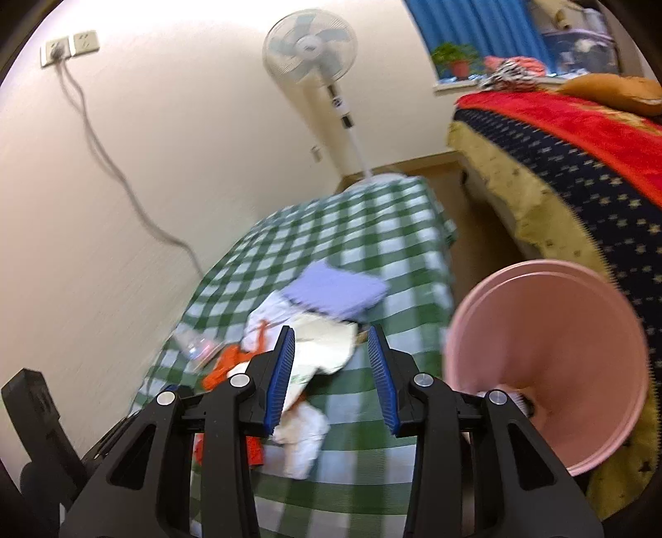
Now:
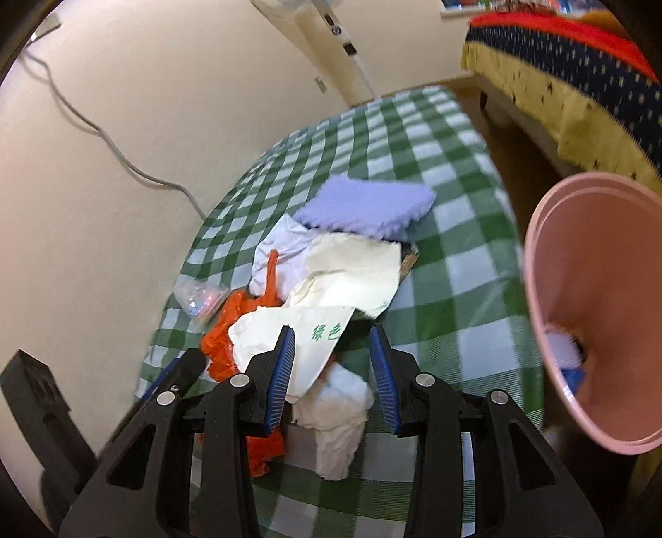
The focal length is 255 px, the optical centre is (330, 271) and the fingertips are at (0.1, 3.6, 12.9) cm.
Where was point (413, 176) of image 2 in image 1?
[376, 269]
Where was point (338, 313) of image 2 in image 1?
[307, 369]
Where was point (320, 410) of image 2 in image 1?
[290, 430]
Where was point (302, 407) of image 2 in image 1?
[278, 427]
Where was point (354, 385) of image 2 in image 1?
[315, 416]
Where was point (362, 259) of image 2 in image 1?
[328, 333]
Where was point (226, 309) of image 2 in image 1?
[224, 358]
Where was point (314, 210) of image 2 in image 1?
[297, 289]
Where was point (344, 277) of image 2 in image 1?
[314, 344]
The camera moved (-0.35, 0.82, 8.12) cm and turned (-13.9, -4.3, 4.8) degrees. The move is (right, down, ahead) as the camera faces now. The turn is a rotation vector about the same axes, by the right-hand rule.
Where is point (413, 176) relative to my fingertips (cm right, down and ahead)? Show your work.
In image 1: (376, 269)
Lens distortion: too large to triangulate
Depth ≈ 23.9 cm
Right of the camera ≈ 8.6 cm
Down from the camera ≈ -9.8 cm
From the fingertips = (right, down, depth) - fingertips = (8.6, -9.8, 23.9) - (0.1, 3.6, 12.9) = (8.5, -13.4, 11.0) cm
If I closed now, would that point be between the fingertips? no
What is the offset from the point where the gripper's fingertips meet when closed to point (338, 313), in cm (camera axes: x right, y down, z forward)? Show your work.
In image 1: (307, 369)
Lens distortion: too large to triangulate
Depth ≈ 13.7 cm
Right of the camera = (x - centre x) * depth / focal length = (338 - 330) * 13.7 / 255 = 0.4 cm
Down from the camera = (y - centre y) * depth / focal length = (313 - 271) * 13.7 / 255 = 2.3 cm
From the fingertips = (right, down, depth) - fingertips = (0.4, 2.3, 13.7) - (0.1, 3.6, 12.9) = (0.3, -1.3, 0.8) cm
If I closed now, would that point be between the fingertips? maybe
